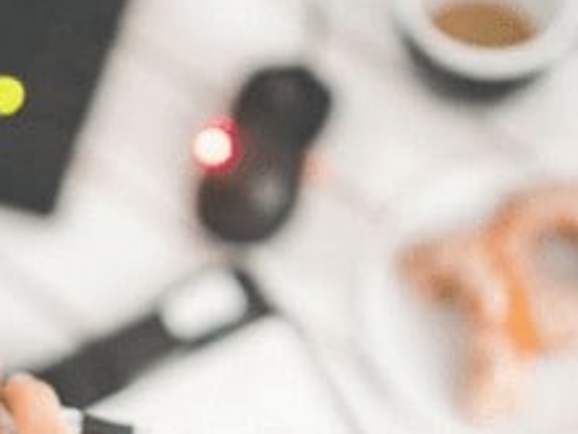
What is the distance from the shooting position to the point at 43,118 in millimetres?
878

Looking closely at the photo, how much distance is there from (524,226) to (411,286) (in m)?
0.06

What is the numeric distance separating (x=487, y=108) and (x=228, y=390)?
19 centimetres

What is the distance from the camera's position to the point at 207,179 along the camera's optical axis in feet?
2.84

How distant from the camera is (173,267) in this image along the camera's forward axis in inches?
34.8

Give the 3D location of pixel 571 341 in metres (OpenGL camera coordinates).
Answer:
(0.13, -0.06, -0.85)

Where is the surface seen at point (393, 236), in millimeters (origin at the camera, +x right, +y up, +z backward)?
(50, -9, -884)

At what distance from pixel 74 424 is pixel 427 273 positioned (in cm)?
19

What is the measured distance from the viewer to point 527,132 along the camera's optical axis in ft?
3.00

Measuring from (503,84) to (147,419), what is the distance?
0.23m

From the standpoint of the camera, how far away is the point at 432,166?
905 mm

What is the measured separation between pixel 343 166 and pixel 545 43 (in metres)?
0.12

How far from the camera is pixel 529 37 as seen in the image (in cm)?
89

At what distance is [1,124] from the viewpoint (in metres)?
0.87

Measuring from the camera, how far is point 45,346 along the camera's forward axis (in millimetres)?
866

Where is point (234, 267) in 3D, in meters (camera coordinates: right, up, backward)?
(-0.03, -0.02, -0.87)

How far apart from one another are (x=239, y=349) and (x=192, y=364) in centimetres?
2

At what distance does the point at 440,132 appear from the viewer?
909 mm
